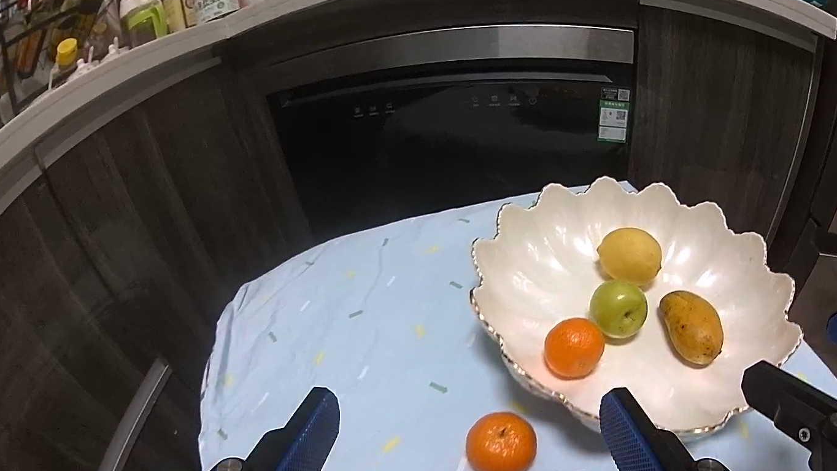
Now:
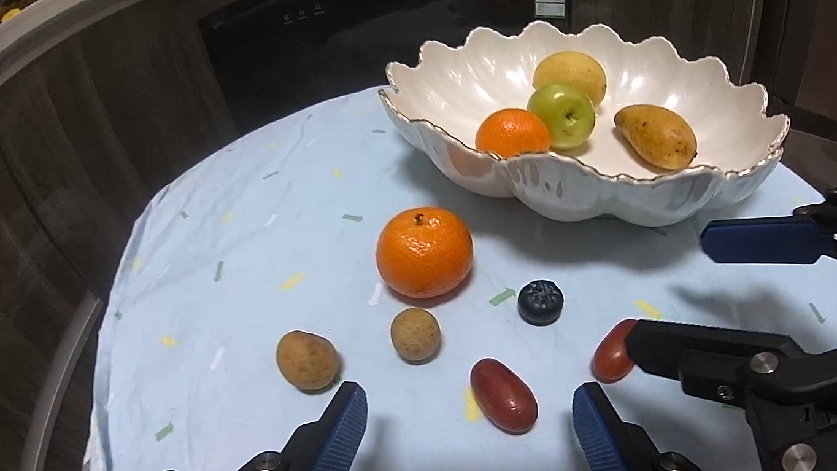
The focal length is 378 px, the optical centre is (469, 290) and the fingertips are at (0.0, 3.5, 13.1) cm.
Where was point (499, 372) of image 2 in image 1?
out of view
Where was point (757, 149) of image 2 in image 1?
[778, 345]
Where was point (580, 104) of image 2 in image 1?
[638, 306]
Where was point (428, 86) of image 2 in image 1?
[506, 262]
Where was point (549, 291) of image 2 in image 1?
out of view
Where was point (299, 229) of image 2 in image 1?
[391, 391]
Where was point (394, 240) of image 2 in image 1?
[480, 441]
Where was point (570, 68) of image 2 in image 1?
[631, 249]
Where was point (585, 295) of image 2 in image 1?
out of view
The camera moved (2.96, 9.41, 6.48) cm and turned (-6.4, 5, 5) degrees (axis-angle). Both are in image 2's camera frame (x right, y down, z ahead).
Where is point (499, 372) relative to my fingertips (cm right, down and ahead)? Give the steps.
Match in image 1: out of view, so can't triangulate
Depth ≈ 14.1 cm
Right of the camera = (x − centre x) × depth ÷ focal length = (499 − 469) × 14.1 ÷ 378 = 1.1 cm
Down from the camera = (y − centre y) × depth ÷ focal length = (372 − 290) × 14.1 ÷ 378 = 3.1 cm
From the fingertips = (right, down, depth) − fingertips = (1.1, 3.1, 14.1) − (0.0, 3.5, 13.1) = (1.1, -0.4, 1.0) cm
Would the fingertips close on that exact spot? maybe
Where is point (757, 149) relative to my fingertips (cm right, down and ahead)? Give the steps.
Match in image 1: (778, 345)
Lens distortion: too large to triangulate
Depth ≈ 17.7 cm
Right of the camera ≈ 18.4 cm
Down from the camera ≈ -9.0 cm
From the fingertips = (right, down, depth) − fingertips = (18.4, -9.0, 17.7) − (0.0, 3.5, 13.1) = (18.4, -12.5, 4.6) cm
Would the fingertips close on that exact spot? no
